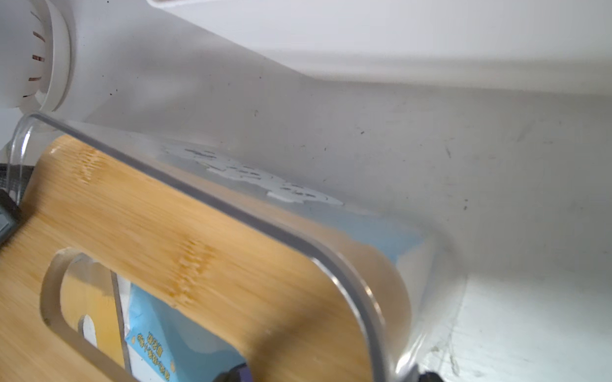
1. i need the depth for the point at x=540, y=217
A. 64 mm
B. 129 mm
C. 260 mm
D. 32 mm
B. 129 mm
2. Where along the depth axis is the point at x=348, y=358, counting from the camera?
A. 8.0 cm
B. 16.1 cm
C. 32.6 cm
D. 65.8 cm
A. 8.0 cm
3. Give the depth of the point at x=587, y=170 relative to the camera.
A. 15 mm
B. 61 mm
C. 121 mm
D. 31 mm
C. 121 mm
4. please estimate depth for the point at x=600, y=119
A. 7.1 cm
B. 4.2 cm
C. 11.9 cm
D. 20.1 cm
C. 11.9 cm
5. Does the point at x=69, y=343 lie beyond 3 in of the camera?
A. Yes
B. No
A. Yes
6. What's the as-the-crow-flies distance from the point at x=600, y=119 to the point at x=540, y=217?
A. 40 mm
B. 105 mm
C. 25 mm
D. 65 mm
A. 40 mm
